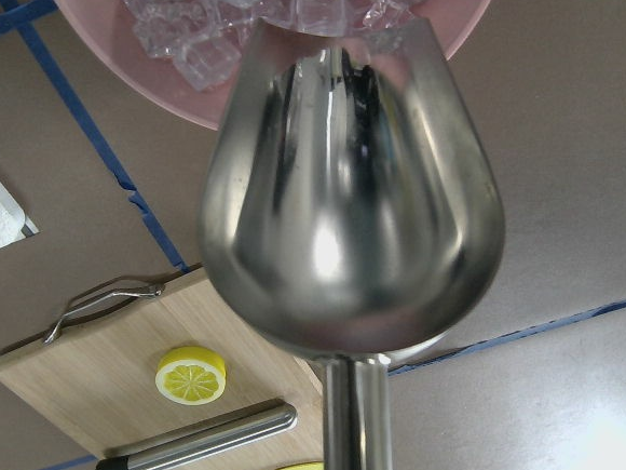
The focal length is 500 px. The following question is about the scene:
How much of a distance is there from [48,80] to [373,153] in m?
0.29

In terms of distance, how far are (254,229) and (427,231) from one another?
1.59 inches

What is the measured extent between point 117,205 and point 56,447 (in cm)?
31.5

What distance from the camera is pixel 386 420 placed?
0.11 meters

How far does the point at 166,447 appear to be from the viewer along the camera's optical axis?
492 millimetres

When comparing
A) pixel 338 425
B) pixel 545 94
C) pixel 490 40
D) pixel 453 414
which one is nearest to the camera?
pixel 338 425

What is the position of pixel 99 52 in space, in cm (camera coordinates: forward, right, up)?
(21.9, -9.3, 8.0)

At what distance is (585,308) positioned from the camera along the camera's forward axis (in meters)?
0.47

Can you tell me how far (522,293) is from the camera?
0.45m

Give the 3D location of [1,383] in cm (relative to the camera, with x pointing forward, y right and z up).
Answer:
(46.6, -29.3, -13.9)

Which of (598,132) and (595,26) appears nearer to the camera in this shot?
(595,26)

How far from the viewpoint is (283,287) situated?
11.5 centimetres

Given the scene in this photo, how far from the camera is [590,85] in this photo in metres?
0.35

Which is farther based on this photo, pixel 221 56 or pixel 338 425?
pixel 221 56

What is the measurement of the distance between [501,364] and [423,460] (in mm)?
171

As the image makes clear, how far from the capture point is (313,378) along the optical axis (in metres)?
0.48

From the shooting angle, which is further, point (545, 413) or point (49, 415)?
point (545, 413)

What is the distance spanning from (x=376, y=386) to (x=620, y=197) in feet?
1.24

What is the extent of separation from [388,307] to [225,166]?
5.3 centimetres

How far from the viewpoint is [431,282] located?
4.55 inches

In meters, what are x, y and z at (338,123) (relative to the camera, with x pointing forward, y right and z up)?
(0.116, 0.006, 0.026)

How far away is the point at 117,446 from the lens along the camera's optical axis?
503mm

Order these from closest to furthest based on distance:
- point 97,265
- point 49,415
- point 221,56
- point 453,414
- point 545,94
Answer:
point 221,56 → point 545,94 → point 97,265 → point 49,415 → point 453,414
